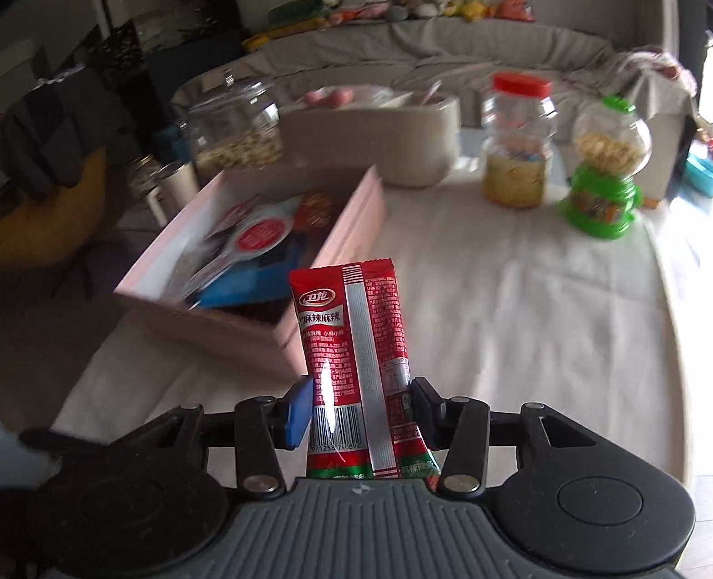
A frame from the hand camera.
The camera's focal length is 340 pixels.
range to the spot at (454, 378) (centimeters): 23.0
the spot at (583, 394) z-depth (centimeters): 19.8
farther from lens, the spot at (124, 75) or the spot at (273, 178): spot at (124, 75)
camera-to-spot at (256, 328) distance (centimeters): 20.8
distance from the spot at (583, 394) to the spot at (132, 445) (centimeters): 26.0
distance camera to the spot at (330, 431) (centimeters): 11.6
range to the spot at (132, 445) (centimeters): 6.2
